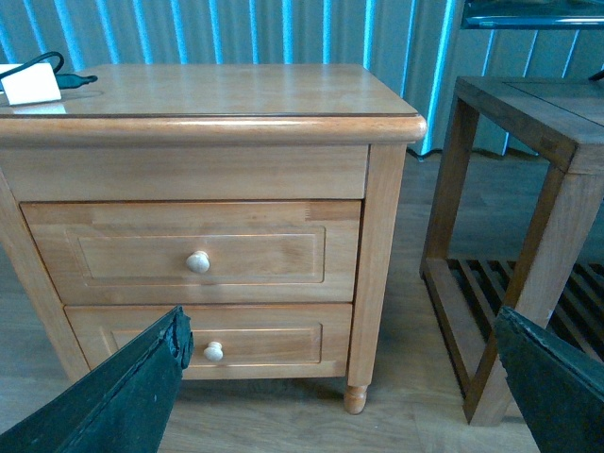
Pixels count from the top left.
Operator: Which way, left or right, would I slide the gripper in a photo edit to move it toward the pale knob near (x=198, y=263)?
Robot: Left.
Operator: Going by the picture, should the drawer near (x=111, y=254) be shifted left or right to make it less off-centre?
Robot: Right.
